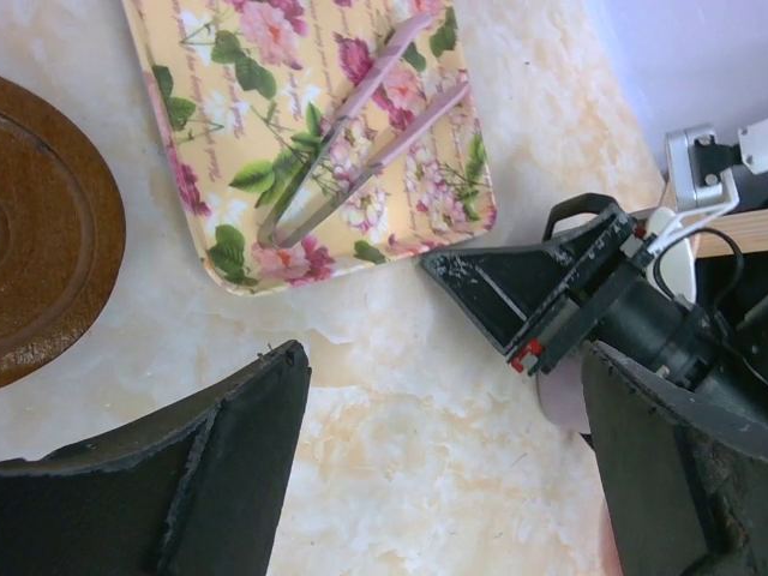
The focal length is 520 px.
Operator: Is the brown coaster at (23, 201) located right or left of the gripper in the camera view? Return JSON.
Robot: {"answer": "left"}
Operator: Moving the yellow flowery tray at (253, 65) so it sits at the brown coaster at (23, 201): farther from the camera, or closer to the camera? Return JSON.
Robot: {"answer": "closer"}
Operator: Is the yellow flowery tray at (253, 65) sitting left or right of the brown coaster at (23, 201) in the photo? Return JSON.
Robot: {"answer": "right"}
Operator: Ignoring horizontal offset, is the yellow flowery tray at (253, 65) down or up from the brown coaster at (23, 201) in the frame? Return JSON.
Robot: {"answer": "up"}
